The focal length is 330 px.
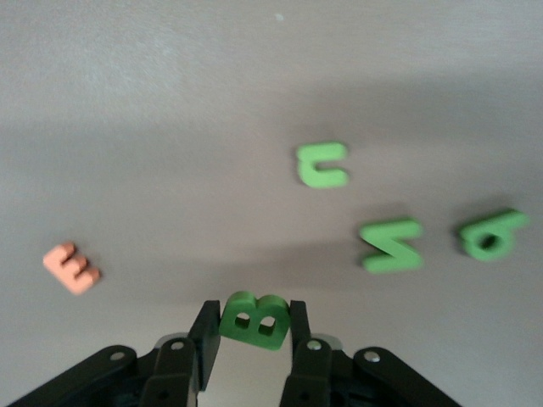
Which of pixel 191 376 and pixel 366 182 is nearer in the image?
pixel 191 376

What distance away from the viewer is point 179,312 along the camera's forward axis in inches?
8.90

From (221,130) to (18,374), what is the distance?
0.845 feet

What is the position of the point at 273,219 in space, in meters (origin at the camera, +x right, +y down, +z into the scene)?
(0.000, 0.007, 0.197)

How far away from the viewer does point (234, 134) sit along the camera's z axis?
18.1 centimetres

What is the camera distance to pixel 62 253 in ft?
0.69

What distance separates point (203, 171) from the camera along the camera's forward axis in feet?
0.62

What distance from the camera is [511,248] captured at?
0.635 feet

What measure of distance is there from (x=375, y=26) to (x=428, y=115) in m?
0.05

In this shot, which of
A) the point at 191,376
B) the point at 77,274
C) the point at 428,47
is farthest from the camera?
the point at 77,274

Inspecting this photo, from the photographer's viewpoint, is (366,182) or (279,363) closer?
(366,182)

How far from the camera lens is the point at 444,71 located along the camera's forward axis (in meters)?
0.16

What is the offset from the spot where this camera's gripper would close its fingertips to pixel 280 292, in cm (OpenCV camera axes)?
(1.4, -0.6, 5.0)

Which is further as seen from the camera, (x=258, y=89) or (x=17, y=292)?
(x=17, y=292)

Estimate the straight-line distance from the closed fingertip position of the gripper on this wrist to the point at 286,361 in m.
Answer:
0.09

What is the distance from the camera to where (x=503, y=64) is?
0.16 metres

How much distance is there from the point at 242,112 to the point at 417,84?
0.09 metres

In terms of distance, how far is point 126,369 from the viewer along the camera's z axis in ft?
0.35

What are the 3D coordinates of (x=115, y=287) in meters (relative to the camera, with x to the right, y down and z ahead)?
(-0.108, 0.054, 0.222)

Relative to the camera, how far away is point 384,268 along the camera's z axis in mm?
194

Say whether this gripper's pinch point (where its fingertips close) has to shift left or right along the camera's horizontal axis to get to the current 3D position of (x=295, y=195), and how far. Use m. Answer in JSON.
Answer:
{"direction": "right", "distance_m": 0.023}

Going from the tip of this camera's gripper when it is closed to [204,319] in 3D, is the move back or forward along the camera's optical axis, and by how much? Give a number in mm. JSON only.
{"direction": "back", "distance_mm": 24}

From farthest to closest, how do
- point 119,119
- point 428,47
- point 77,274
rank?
point 77,274
point 119,119
point 428,47

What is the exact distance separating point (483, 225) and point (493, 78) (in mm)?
77

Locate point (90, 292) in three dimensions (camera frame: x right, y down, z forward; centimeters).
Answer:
(-12.7, 5.9, 22.5)

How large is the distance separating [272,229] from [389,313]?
0.315 ft

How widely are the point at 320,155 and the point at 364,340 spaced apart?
0.440 feet
